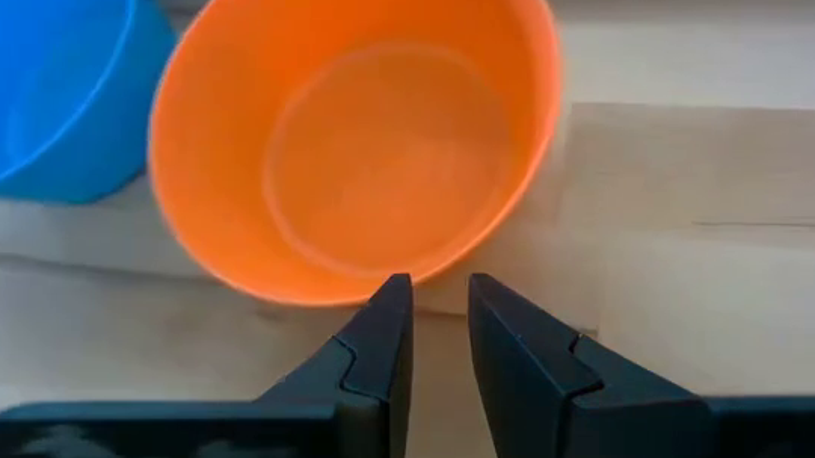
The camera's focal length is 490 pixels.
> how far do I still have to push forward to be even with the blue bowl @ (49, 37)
135 mm.
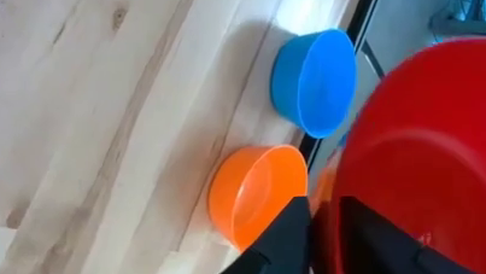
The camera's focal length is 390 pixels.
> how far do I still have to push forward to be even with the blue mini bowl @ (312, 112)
353 mm.
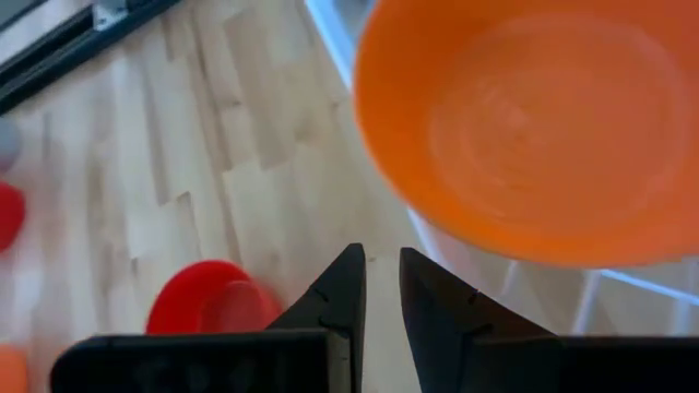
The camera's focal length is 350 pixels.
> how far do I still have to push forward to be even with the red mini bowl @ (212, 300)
177 mm.
